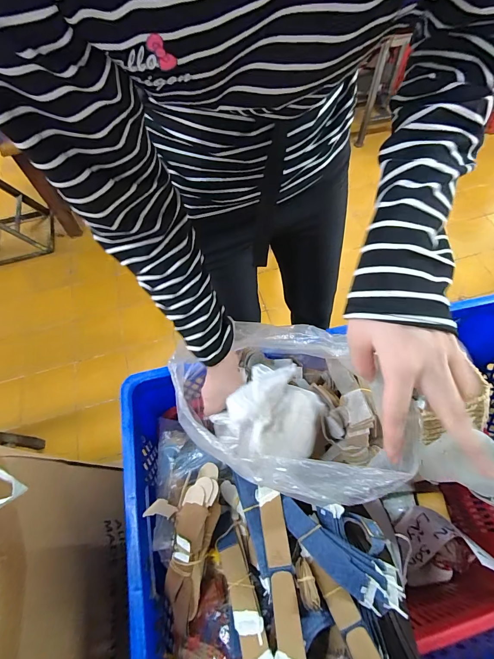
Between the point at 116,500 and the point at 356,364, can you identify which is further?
the point at 116,500

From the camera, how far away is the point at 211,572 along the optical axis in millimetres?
460

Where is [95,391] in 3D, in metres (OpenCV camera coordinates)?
(-0.572, 0.234, 1.246)

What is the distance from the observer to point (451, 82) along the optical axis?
25.2 centimetres

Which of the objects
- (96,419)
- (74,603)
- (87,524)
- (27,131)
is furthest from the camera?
(96,419)

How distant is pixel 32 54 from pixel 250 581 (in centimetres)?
54.9

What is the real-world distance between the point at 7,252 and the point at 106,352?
31.51 inches

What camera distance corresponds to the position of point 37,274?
1505mm

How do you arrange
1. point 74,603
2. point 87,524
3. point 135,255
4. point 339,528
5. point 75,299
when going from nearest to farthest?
point 135,255
point 339,528
point 74,603
point 87,524
point 75,299

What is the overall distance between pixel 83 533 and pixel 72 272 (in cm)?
122.1

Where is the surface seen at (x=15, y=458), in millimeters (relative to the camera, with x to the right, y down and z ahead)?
(-356, 199, 506)

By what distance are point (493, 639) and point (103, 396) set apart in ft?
3.91

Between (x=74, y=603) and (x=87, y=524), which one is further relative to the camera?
(x=87, y=524)

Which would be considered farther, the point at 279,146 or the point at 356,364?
the point at 279,146

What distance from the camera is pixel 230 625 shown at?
15.59 inches

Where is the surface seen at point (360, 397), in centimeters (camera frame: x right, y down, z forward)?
(15.2, 9.1, 44.1)

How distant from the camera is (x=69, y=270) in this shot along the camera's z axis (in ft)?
4.86

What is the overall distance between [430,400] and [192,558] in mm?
377

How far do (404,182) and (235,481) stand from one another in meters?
0.43

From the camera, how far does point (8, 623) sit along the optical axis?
36.2cm

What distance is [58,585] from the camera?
451 millimetres

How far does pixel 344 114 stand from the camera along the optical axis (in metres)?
0.43

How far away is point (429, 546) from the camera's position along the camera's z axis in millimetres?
630
